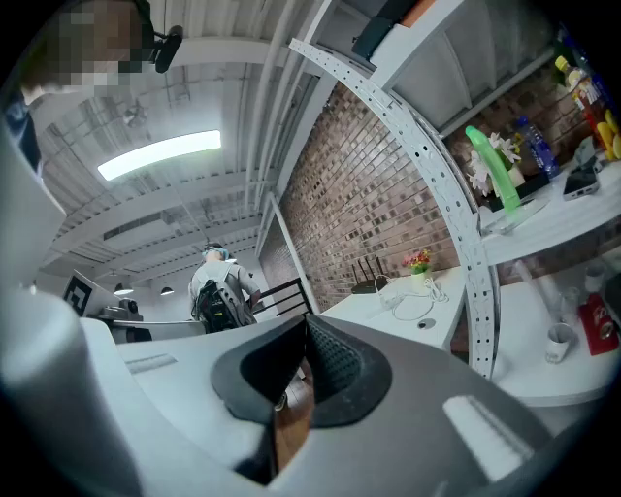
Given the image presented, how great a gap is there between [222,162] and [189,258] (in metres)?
3.693

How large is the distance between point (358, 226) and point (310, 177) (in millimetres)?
810

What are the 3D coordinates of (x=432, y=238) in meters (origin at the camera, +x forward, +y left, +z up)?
(0.715, -0.721, 0.047)

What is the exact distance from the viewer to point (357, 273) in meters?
1.374

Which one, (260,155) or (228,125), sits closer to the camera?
(228,125)

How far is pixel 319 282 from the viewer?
83.53 inches

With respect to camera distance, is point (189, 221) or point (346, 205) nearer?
point (346, 205)

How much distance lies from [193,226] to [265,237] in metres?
1.874

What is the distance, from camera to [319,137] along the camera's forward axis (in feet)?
3.945

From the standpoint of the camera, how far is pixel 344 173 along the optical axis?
1.127 metres

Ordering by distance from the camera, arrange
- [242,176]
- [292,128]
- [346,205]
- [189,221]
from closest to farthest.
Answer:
[346,205] < [292,128] < [242,176] < [189,221]

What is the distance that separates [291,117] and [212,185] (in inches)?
57.77

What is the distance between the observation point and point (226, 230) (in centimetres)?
346.5

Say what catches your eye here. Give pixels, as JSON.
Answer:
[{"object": "backpack", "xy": [219, 291]}]

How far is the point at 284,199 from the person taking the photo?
228.4 cm

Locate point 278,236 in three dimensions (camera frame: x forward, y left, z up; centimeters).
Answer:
(302.4, 65.7, 20.7)

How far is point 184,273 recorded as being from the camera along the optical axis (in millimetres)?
3966

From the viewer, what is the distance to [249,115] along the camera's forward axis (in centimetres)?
127.8
